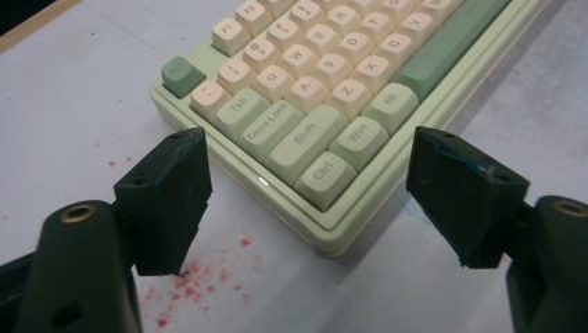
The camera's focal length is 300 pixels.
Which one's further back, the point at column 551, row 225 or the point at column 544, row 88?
point at column 544, row 88
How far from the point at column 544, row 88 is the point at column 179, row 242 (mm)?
187
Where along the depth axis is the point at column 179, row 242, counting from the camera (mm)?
83
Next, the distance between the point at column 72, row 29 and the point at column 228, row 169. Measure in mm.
264
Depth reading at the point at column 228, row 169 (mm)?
157
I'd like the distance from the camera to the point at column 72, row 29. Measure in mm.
291
